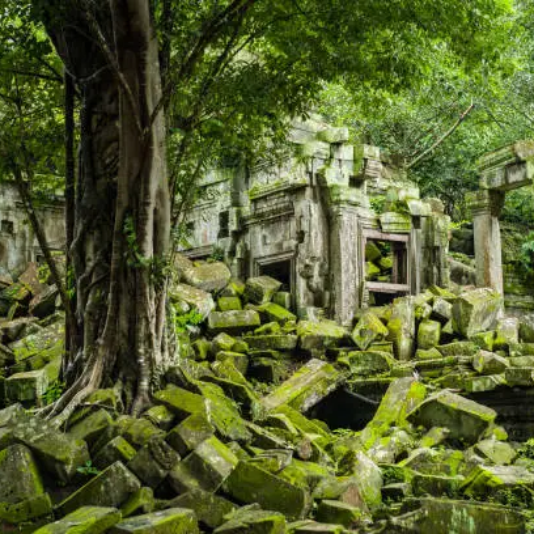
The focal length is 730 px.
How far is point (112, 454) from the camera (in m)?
5.098
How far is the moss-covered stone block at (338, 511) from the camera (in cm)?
482.4
